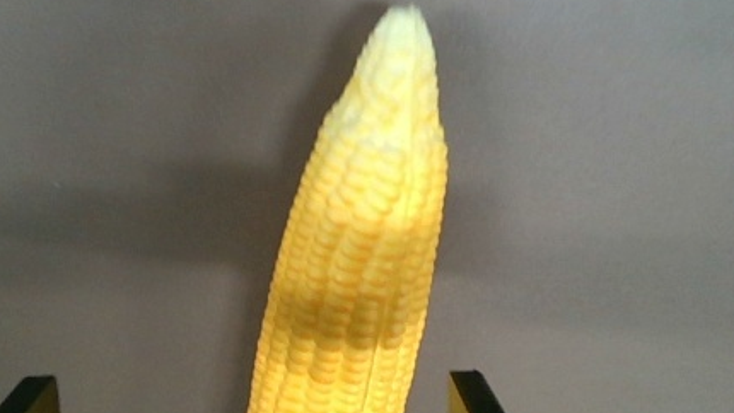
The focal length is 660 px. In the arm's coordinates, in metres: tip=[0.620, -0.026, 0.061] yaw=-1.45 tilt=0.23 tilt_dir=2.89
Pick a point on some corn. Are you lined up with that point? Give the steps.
Corn: at (347, 309)
Spot straight below the gripper: (269, 315)
Offset right in the image ≈ 0.022 m
Offset up in the image ≈ 0.010 m
Image right, in the arm's axes = (cos(yaw), sin(yaw)) = (cos(-1.45), sin(-1.45)) = (0.121, -0.993)
Image up, in the arm's axes = (-sin(yaw), cos(yaw)) = (0.993, 0.121)
Move = offset right * image right + offset up * image up = 0.022 * (0.121, -0.993) + 0.010 * (0.993, 0.121) = (0.013, -0.021) m
New position = tip + move = (0.620, -0.026) + (0.013, -0.021) = (0.633, -0.047) m
Length of the move = sqrt(0.013^2 + (-0.021)^2) = 0.025 m
Lined up (within 0.02 m)? 0.025 >= 0.02, so no
